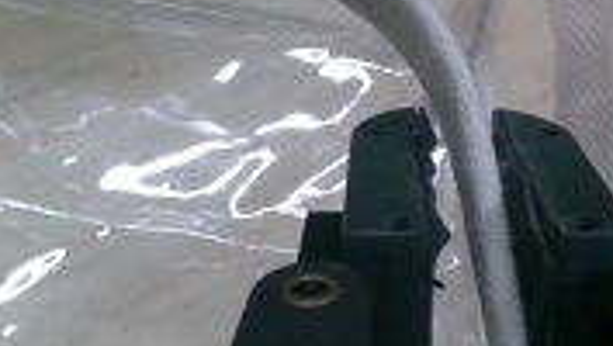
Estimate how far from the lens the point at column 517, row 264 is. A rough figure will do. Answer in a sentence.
The estimated depth of the point at column 517, row 264 from the camera is 9 centimetres.
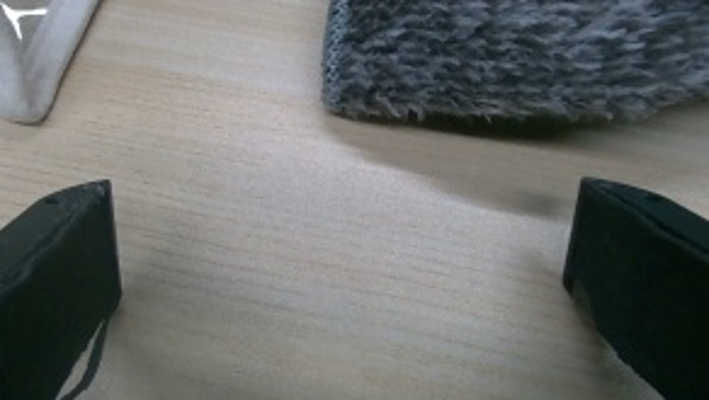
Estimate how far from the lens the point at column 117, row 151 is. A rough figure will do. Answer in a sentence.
The estimated depth of the point at column 117, row 151 from the camera is 11 centimetres.
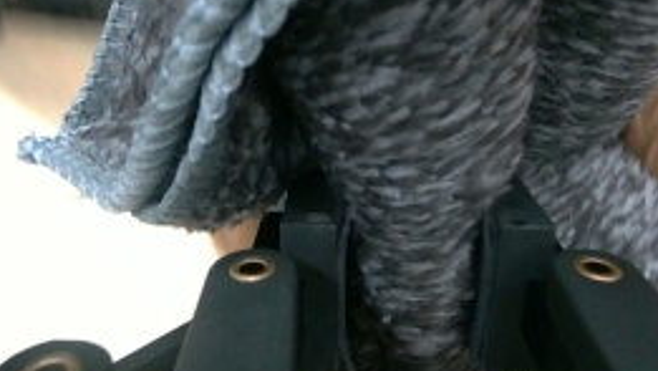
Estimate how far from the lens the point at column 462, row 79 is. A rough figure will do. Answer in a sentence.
The estimated depth of the point at column 462, row 79 from the camera is 7 centimetres.
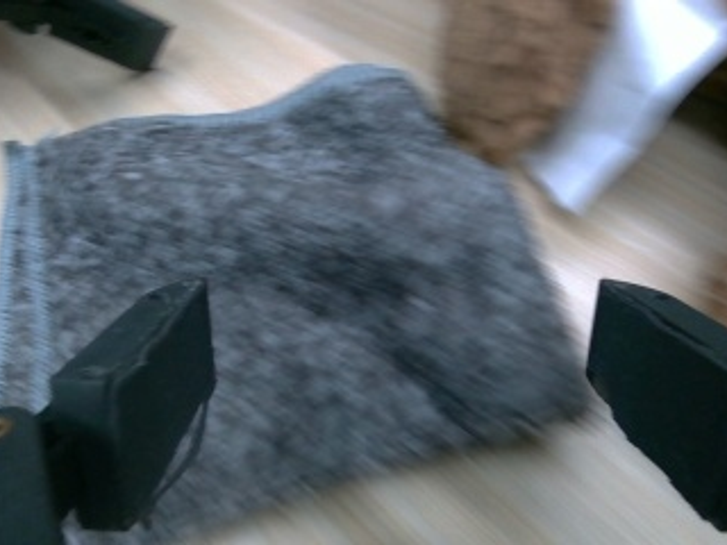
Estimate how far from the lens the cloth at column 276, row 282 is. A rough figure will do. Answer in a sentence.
The estimated depth of the cloth at column 276, row 282 from the camera is 14 centimetres.
